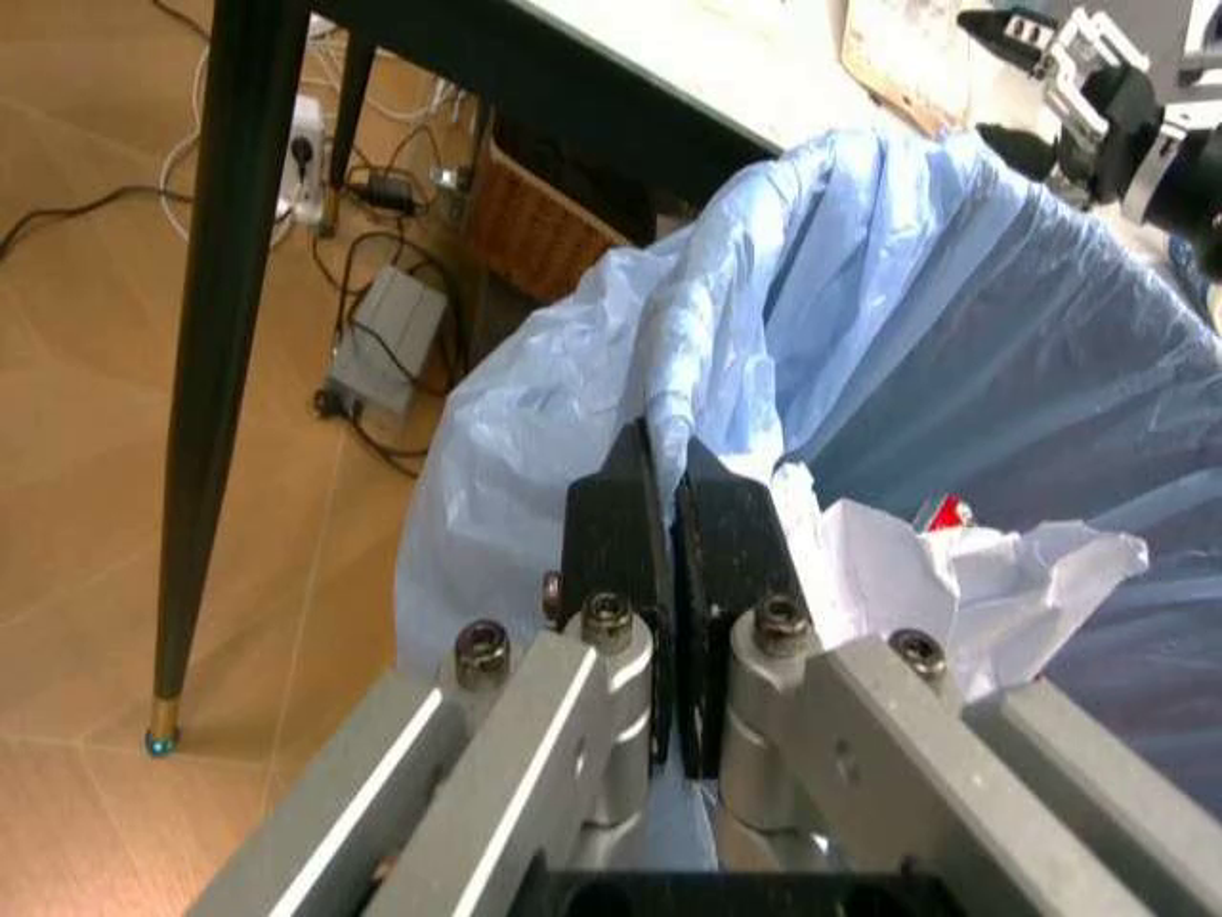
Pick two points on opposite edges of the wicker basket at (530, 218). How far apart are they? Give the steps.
Real size ≈ 17.1 cm
Edges: (491, 267), (555, 189)
Size in pixels = √((555 − 491)² + (267 − 189)²) = 101 px
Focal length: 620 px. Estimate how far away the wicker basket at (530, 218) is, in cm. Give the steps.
Depth = focal length × real size / size in pixels = 620 × 17.1 / 101 = 105.0 cm
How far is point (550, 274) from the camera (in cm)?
115.3
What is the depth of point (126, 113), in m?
1.14
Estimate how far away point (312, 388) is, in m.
1.04
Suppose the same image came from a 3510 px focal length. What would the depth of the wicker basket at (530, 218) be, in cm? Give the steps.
Depth = focal length × real size / size in pixels = 3510 × 17.1 / 101 = 594.3 cm
